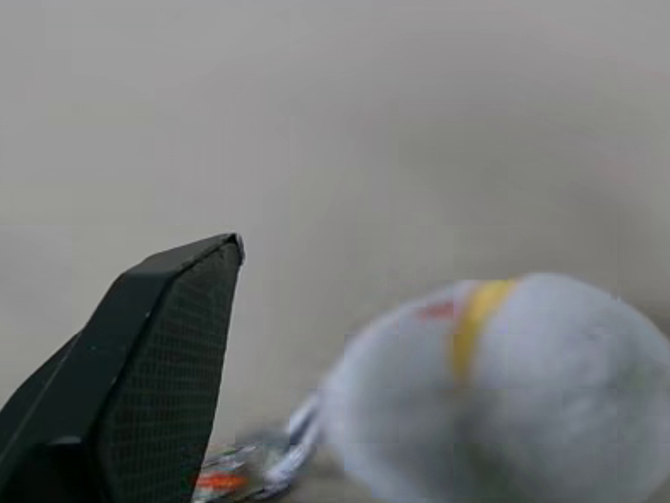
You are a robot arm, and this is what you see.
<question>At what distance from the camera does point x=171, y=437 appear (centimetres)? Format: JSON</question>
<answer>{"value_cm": 7.6}</answer>
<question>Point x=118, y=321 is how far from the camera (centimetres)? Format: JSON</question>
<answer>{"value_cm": 7.3}</answer>
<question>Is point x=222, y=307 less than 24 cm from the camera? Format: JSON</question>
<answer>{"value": true}</answer>
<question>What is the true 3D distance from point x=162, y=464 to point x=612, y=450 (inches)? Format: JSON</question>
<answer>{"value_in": 3.0}</answer>
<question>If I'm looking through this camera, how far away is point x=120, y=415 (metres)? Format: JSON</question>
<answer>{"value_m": 0.065}</answer>
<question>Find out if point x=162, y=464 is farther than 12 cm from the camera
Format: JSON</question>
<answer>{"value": false}</answer>
